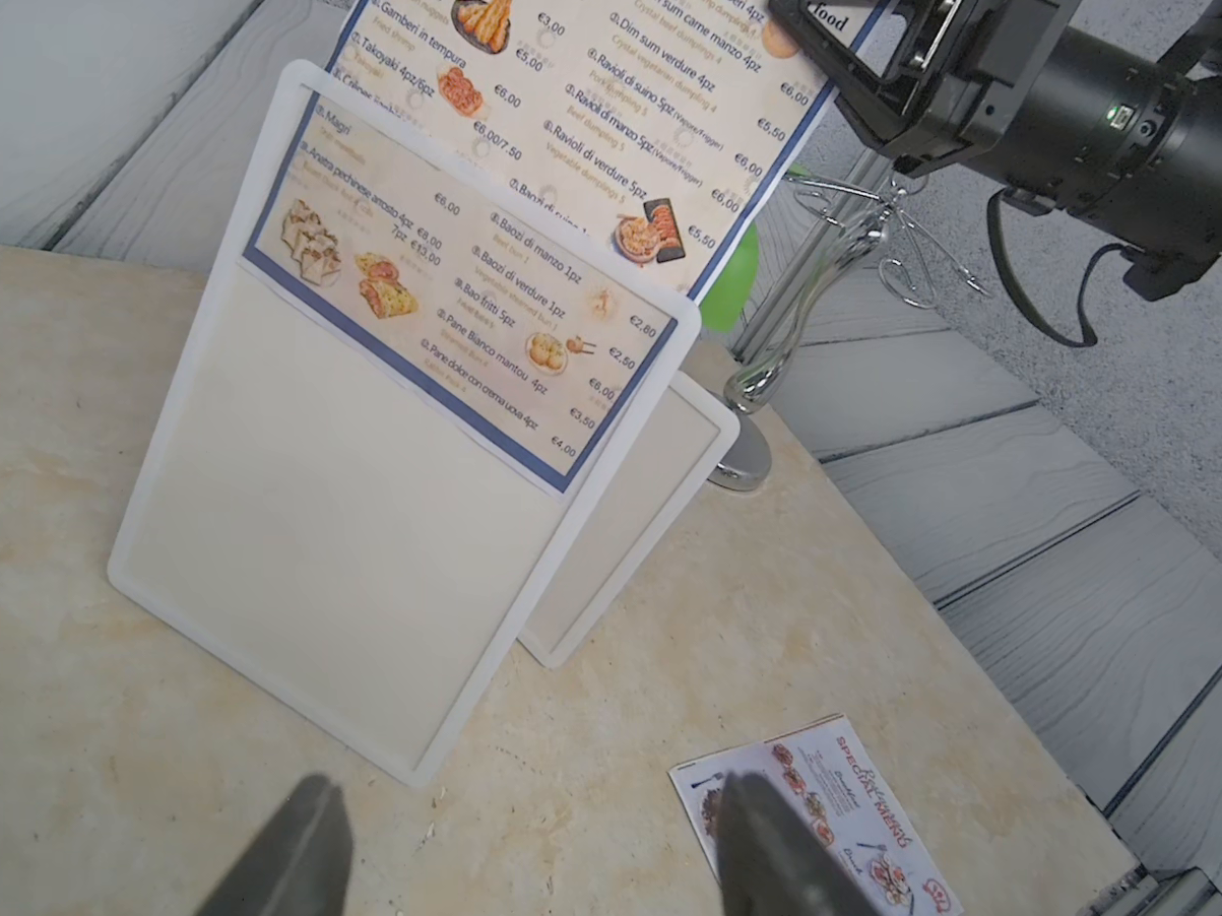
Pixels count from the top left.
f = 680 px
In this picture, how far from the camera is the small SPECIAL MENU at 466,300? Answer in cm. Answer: 32.0 cm.
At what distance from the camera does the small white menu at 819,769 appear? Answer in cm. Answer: Close to 53.0 cm.
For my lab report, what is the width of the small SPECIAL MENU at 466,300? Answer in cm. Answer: Just about 8.9 cm.
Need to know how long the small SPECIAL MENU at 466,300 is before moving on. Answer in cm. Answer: Somewhere around 19.3 cm.
